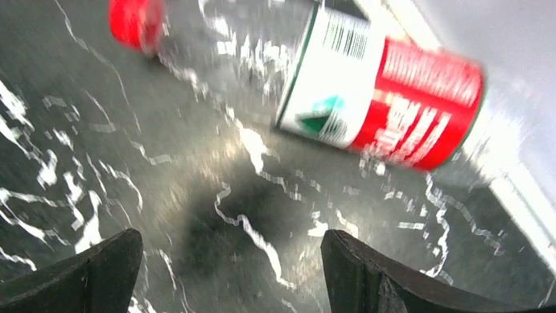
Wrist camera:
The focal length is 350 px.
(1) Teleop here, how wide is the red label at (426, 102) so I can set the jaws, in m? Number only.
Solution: 0.049
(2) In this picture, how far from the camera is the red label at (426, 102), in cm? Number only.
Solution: 16.0
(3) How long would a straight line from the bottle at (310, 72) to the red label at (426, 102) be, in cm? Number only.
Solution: 5.5
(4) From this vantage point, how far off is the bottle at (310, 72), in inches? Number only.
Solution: 6.5
